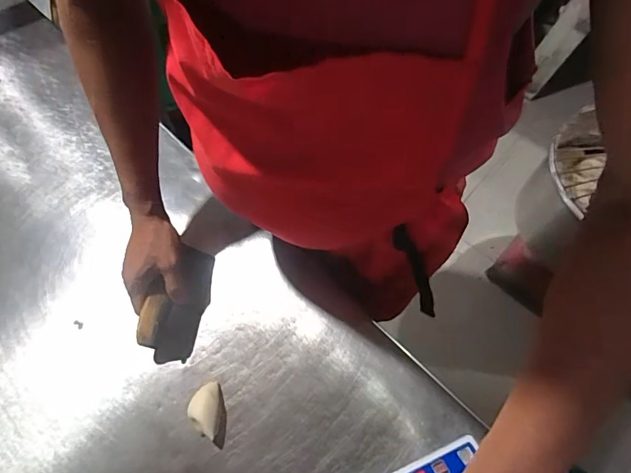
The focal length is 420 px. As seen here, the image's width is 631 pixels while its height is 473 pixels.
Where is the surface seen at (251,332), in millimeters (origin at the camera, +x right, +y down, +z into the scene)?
(-88, 132, 575)

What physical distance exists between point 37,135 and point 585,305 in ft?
2.73

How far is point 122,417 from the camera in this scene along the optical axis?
0.53 metres

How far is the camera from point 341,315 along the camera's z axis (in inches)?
23.23

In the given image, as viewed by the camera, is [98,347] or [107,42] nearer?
[107,42]

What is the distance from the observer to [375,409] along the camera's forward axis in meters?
0.52

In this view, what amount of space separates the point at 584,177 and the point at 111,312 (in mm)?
1175

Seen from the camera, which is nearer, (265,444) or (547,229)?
(265,444)

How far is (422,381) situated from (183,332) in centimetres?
31.8

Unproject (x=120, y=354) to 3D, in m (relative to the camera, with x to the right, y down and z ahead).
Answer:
(-0.265, 0.160, 0.565)

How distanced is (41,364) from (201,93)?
0.47 metres

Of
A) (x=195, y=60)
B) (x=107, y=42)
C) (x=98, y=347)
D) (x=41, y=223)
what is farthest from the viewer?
(x=41, y=223)

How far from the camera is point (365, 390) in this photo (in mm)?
533

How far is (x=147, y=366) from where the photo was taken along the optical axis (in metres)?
0.56

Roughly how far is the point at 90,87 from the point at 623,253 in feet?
1.64

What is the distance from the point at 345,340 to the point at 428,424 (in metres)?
0.14

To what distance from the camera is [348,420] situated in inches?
20.46

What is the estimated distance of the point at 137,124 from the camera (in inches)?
19.51

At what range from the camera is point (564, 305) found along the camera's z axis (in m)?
0.33

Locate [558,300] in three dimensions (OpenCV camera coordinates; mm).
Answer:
(190, 50, 335)

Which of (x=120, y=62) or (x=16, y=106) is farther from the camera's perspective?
(x=16, y=106)

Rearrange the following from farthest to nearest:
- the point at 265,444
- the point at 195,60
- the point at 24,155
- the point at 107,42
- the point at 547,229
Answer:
1. the point at 547,229
2. the point at 24,155
3. the point at 265,444
4. the point at 107,42
5. the point at 195,60

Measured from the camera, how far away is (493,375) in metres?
1.29
